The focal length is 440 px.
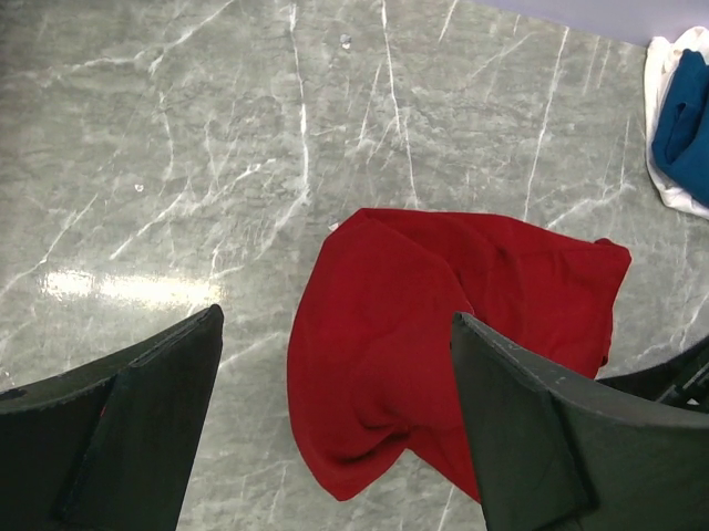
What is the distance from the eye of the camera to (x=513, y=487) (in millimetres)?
91

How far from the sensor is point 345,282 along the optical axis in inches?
14.25

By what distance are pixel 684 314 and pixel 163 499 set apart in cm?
59.5

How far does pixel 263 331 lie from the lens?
1.268 ft

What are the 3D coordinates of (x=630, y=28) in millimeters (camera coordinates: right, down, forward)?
(341, -295, 526)

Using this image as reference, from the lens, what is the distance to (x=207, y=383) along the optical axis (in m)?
0.134

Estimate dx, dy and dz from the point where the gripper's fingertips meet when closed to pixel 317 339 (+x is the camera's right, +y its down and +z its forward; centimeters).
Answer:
(-2.2, 3.9, 19.7)

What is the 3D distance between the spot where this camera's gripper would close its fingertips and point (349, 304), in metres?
0.207

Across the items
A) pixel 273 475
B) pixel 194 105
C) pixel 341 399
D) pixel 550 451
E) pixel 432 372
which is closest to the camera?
pixel 550 451

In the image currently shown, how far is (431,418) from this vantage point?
1.101 ft

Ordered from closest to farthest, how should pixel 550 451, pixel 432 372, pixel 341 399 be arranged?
pixel 550 451 < pixel 341 399 < pixel 432 372

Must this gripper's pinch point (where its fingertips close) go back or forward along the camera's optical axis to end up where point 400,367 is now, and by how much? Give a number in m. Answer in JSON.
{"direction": "forward", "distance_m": 0.185}

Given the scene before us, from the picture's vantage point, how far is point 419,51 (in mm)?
469

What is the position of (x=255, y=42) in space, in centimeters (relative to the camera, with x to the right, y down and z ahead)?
(-9.6, -22.3, 42.4)

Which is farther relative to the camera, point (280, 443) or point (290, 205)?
point (290, 205)

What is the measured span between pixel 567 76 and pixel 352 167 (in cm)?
30.1

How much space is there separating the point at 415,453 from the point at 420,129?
1.053 feet

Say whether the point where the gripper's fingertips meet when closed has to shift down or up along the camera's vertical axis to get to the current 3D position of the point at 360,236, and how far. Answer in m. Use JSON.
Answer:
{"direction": "up", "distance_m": 0.045}

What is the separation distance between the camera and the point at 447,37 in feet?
1.575

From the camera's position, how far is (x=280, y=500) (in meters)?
0.369

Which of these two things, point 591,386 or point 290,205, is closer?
point 591,386

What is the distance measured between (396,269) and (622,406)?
0.293 m

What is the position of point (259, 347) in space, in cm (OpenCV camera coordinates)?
(-8.2, 7.1, 38.4)

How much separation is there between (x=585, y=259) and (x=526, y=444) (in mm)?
427

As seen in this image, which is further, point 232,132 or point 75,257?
point 232,132

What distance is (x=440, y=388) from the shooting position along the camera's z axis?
34.4cm
